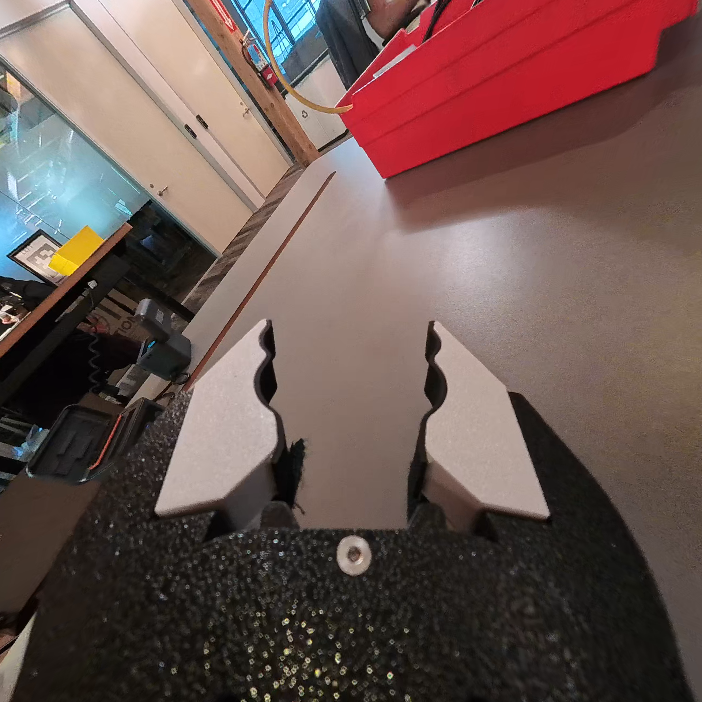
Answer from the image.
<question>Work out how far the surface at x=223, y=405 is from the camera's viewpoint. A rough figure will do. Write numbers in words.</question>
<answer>Eight centimetres</answer>
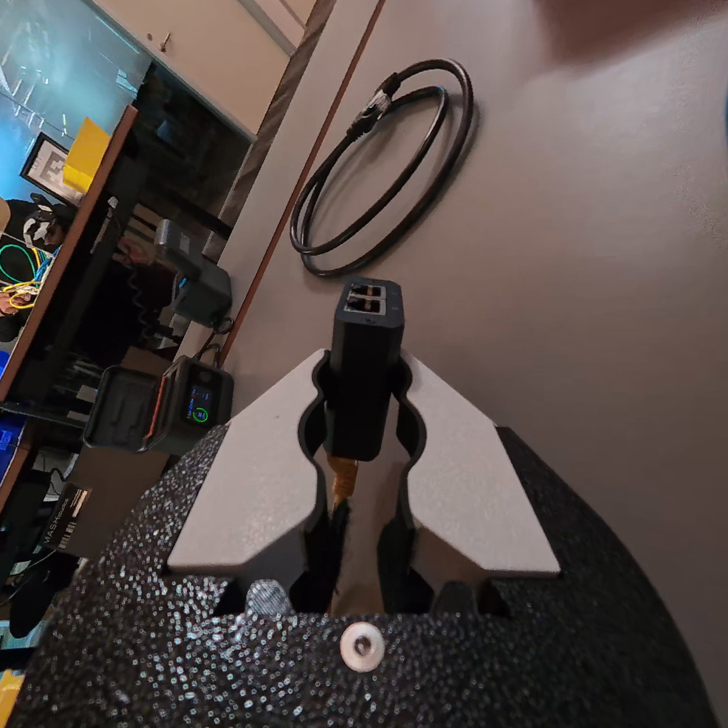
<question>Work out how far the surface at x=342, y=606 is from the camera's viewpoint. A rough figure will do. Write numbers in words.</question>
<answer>Sixteen centimetres</answer>
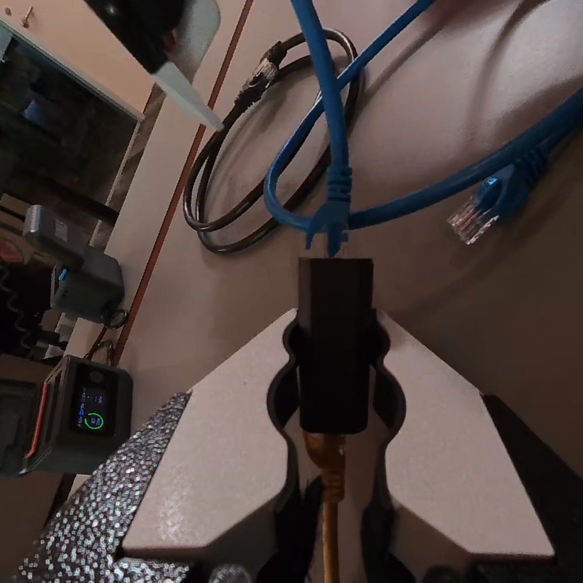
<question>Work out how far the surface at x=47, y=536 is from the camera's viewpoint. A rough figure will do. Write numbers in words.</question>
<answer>Six centimetres</answer>
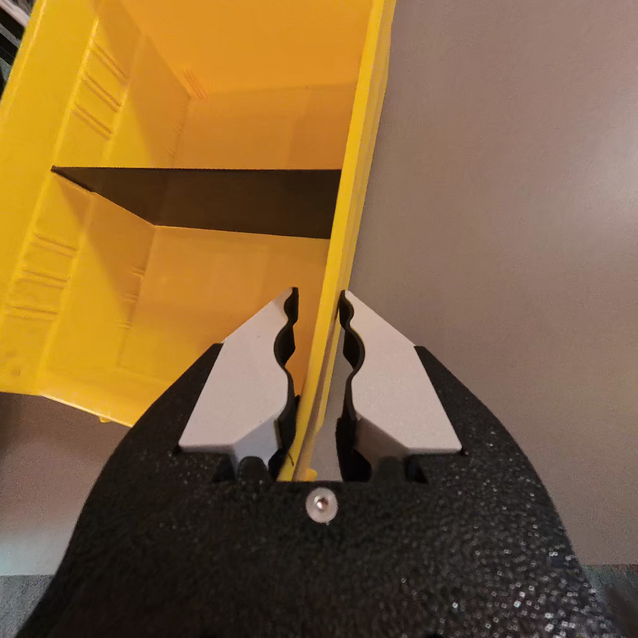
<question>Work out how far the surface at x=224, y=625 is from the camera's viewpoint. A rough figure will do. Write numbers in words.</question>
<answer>Four centimetres</answer>
